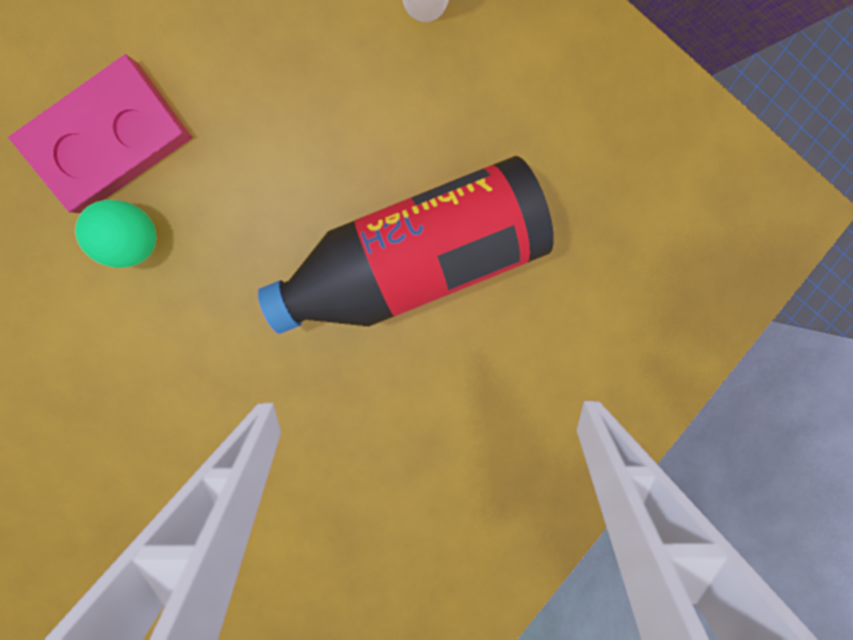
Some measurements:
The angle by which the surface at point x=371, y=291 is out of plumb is 73°.
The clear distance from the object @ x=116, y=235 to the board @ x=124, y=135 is 8 millimetres.
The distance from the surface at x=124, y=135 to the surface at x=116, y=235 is 64 millimetres.
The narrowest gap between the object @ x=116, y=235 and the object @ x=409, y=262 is 70 millimetres.
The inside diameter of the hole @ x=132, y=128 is 22 millimetres.
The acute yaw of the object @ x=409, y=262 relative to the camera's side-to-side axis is 22°.
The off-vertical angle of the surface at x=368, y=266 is 82°.
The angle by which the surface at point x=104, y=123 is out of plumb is 90°.
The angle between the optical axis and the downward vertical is 11°.
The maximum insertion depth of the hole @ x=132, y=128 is 4 millimetres.
